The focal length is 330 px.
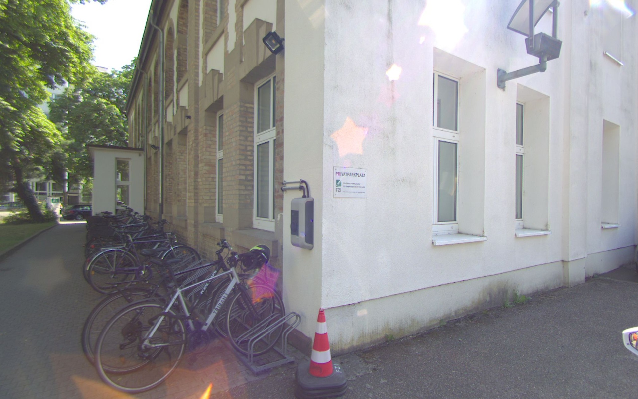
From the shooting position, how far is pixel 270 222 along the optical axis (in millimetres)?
4192

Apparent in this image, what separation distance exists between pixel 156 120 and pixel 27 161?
1498 cm

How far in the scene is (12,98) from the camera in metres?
14.4

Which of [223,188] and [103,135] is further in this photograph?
[103,135]

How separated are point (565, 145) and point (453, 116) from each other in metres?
2.80

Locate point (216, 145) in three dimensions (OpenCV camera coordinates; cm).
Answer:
(-224, -116, 700)

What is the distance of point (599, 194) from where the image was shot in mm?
8006

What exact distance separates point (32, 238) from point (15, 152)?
25.3 feet

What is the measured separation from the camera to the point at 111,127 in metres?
28.3

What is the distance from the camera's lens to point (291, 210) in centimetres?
313

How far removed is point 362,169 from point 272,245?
147 cm

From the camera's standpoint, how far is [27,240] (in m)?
11.4

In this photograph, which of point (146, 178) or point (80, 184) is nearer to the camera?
point (146, 178)

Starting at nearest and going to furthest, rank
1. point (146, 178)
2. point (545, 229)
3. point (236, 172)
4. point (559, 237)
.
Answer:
1. point (236, 172)
2. point (545, 229)
3. point (559, 237)
4. point (146, 178)

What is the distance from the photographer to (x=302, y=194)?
319cm

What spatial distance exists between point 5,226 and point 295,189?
749 inches

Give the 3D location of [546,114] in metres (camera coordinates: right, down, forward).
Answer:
(3.93, -1.47, 5.73)

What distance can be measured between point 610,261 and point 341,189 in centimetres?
824

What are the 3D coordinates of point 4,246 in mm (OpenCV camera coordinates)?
(-8964, 1205, 9259)

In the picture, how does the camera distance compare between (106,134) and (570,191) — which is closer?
(570,191)

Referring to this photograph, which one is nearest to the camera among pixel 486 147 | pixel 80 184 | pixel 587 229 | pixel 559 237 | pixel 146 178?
pixel 486 147

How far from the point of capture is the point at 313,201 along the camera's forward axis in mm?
3078

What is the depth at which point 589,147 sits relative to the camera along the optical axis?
22.7 ft
